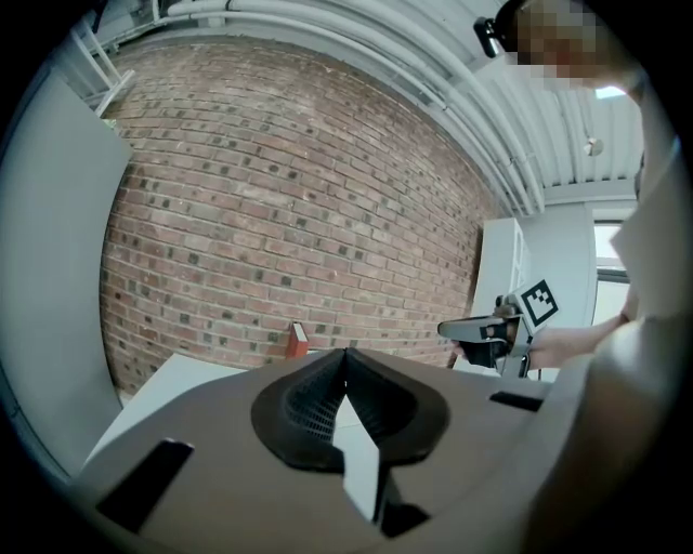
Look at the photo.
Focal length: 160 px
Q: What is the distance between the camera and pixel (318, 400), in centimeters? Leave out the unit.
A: 7.7
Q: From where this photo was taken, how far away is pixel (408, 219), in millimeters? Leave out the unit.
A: 833
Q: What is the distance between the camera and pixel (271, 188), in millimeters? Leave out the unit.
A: 563
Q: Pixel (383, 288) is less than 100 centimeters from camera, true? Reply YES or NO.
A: YES
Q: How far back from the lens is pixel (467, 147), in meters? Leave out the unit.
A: 1.067
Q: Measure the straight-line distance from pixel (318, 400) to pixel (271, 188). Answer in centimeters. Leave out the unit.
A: 69.0
